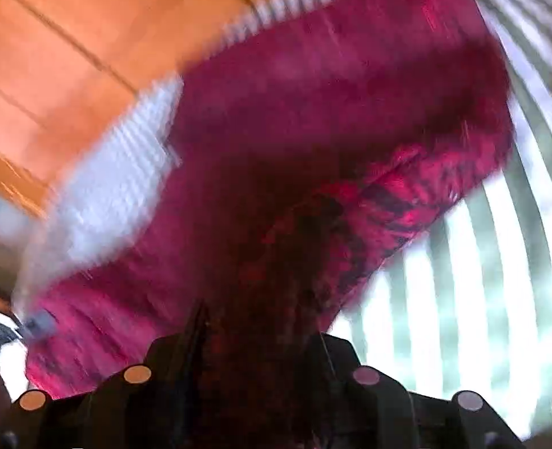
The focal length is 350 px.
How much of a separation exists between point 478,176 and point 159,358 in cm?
19.9

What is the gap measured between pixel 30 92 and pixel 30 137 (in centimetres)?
24.7

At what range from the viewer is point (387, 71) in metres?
0.272

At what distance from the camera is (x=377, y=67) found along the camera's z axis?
10.96 inches

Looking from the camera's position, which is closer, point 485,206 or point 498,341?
point 498,341

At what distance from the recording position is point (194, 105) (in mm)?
423

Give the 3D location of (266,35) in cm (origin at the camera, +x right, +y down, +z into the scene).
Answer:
(-0.7, -20.7, 34.7)

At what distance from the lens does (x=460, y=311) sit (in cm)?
18.0

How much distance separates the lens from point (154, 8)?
0.600m

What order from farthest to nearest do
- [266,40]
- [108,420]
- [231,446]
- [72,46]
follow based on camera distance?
1. [72,46]
2. [266,40]
3. [231,446]
4. [108,420]

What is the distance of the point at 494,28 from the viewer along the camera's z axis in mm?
235

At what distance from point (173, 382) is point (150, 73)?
836 mm

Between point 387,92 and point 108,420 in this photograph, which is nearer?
point 108,420

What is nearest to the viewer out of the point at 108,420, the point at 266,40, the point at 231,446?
the point at 108,420

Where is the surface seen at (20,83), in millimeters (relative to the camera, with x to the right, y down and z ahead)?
(-748, -421, 775)

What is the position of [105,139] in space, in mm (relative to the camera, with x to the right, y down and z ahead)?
(-430, -217, 799)

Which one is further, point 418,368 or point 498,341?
point 418,368

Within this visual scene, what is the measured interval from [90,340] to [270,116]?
27.5 cm

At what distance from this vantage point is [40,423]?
57 millimetres

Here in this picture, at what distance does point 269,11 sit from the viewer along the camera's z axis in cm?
51.4

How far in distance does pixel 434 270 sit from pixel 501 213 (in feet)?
0.184

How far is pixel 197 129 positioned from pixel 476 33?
0.330 meters

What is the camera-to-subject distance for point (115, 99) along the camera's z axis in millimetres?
838
